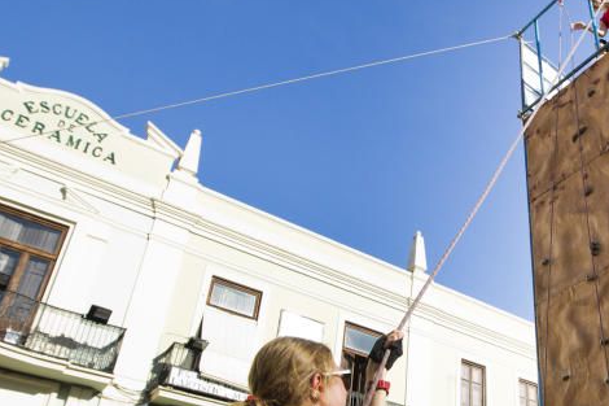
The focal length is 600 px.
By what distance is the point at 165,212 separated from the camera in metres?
13.2

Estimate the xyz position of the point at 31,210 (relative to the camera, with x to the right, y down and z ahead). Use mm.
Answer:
(-4689, 254, 12252)

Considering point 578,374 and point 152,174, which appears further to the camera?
point 152,174

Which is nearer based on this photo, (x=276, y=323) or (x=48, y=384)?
(x=48, y=384)

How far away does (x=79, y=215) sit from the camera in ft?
41.0

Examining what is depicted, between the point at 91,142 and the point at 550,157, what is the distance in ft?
34.4

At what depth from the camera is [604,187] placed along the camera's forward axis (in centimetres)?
408

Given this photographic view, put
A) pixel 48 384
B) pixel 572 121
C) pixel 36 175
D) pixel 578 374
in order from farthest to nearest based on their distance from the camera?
pixel 36 175, pixel 48 384, pixel 572 121, pixel 578 374

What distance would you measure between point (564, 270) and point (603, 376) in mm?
960

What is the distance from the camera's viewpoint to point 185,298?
12525 mm

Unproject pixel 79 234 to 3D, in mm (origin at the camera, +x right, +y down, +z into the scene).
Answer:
(-3952, 668, 12287)

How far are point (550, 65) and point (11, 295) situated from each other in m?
9.40

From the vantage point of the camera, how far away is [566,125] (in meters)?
4.83

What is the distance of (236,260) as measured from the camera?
13.5 metres

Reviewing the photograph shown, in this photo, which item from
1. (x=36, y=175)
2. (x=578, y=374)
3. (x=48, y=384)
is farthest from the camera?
(x=36, y=175)

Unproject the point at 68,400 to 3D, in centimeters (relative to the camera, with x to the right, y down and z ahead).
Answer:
(-378, 330, 1067)

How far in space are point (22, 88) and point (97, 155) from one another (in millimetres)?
1698

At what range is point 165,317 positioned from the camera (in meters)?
12.1

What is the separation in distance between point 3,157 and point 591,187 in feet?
36.3

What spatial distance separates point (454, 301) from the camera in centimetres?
1504

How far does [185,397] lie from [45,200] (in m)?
4.47

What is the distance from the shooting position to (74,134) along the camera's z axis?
13.3m

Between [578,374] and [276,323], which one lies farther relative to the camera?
[276,323]
